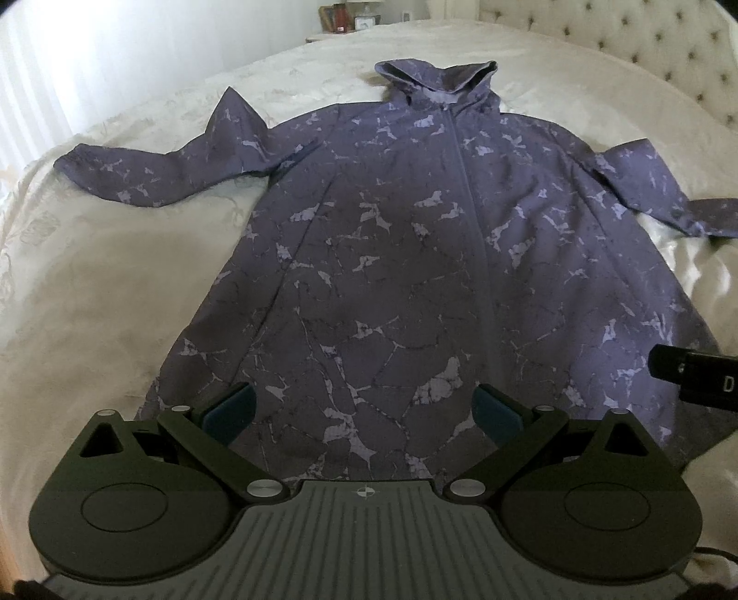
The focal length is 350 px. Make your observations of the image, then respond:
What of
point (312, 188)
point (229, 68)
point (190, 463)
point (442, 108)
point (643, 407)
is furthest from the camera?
point (229, 68)

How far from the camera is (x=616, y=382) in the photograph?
195 mm

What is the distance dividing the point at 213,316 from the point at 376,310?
111mm

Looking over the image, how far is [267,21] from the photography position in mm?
1129

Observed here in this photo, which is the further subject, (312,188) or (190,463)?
(312,188)

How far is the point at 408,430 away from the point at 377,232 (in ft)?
0.552

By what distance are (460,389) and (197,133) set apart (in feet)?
1.621

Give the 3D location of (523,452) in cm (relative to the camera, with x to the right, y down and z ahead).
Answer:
(3.8, 3.4, 7.2)

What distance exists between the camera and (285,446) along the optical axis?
17.9 centimetres

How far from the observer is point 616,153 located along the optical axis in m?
0.337

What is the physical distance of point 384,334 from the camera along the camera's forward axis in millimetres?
225

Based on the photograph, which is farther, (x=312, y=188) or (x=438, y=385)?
(x=312, y=188)

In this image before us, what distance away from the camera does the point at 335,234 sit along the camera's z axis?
28.7 cm

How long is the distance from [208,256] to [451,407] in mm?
227

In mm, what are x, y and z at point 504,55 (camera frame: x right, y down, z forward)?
(389, -716, 717)

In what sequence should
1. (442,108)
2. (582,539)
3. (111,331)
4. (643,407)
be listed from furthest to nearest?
(442,108) > (111,331) > (643,407) > (582,539)

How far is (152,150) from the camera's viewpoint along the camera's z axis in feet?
1.312

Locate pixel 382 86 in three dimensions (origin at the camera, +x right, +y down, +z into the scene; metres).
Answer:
(0.027, -0.398, 0.521)

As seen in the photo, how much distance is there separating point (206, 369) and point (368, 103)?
0.455 m

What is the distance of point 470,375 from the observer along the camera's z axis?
0.677 ft

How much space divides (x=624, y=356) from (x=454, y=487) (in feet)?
0.744

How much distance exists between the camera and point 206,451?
0.234 feet

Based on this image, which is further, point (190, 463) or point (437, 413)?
point (437, 413)
